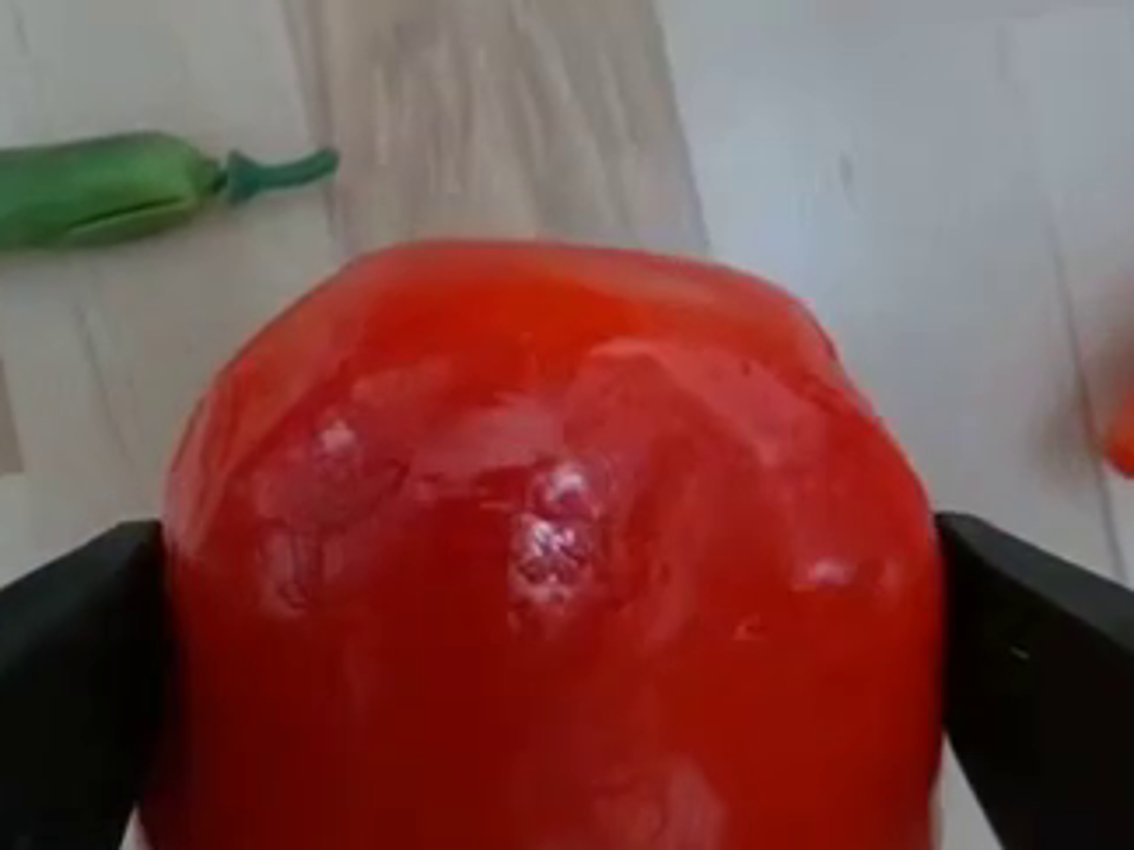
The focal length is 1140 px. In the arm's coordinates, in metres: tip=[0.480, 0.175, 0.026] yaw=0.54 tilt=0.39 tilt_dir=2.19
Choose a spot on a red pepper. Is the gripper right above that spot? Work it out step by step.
Red pepper: at (551, 764)
Going straight down, the gripper lands at: (547, 575)
Error right in the picture: about -0.002 m
Error up in the picture: about -0.008 m
Picture right, in the arm's axes = (cos(yaw), sin(yaw)) = (cos(0.54), sin(0.54)) = (0.858, 0.514)
Picture up, in the arm's axes = (-sin(yaw), cos(yaw)) = (-0.514, 0.858)
Move = error right * picture right + error up * picture up = -0.002 * (0.858, 0.514) + (-0.008) * (-0.514, 0.858) = (0.002, -0.008) m
Target = tip + move = (0.480, 0.175) + (0.002, -0.008) = (0.482, 0.167) m
Distance to move = sqrt(0.002^2 + (-0.008)^2) = 0.008 m
Lined up (within 0.02 m)? 0.008 < 0.02, so yes
